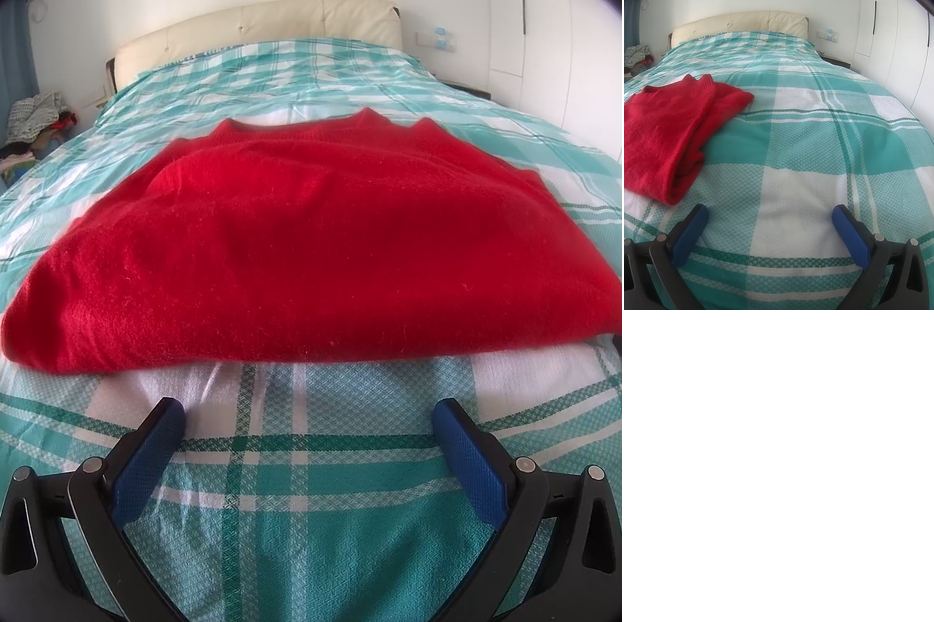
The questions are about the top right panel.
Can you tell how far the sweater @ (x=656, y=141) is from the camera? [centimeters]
10.3 cm.
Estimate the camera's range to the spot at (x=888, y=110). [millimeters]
185 mm.
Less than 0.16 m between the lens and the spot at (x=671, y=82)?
No.
